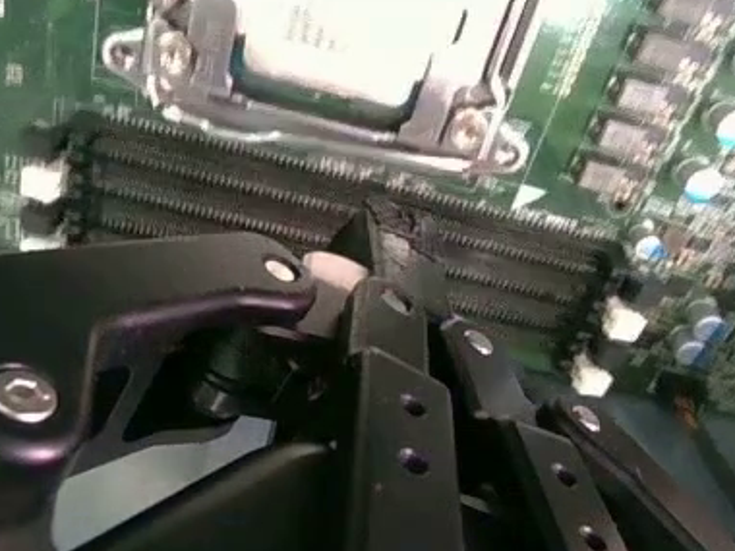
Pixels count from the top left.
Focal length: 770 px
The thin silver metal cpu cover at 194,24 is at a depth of 166 millimetres.
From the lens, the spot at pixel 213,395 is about 106 millimetres away.
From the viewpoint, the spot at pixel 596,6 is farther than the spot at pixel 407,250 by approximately 27 millimetres.
